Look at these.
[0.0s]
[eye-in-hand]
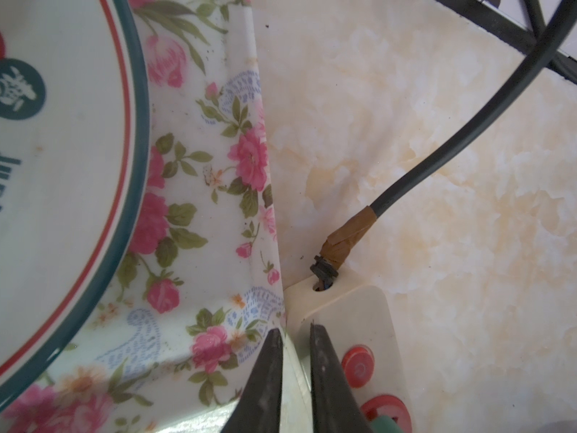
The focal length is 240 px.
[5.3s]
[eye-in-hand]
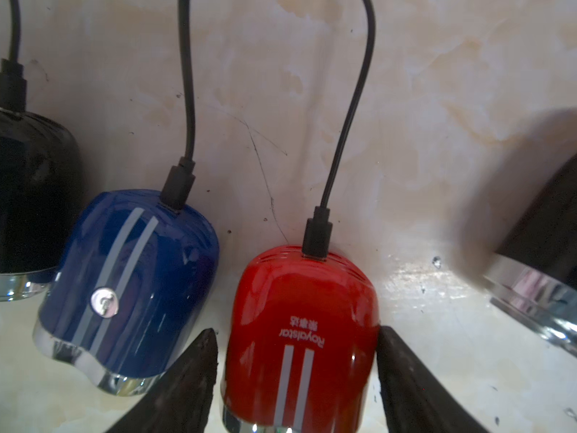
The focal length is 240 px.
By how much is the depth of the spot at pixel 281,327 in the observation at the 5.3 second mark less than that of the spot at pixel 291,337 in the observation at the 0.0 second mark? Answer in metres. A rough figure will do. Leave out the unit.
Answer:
0.02
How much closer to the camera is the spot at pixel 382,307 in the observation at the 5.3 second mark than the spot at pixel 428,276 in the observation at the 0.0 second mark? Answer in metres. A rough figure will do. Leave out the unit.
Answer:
0.05
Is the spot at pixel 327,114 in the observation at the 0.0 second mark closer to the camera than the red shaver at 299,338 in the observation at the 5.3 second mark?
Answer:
No
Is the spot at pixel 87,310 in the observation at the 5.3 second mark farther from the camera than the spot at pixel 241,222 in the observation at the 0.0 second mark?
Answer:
No
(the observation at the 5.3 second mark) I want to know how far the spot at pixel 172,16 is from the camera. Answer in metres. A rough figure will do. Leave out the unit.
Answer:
0.10
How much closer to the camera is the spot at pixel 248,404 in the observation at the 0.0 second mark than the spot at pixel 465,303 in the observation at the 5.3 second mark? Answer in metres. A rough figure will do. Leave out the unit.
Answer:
0.04
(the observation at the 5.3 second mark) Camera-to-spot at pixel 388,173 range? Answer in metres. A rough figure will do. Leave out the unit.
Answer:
0.10
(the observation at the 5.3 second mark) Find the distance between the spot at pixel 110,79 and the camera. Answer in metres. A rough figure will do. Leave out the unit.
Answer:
0.11
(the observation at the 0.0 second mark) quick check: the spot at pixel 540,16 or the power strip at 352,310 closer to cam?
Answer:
power strip at 352,310
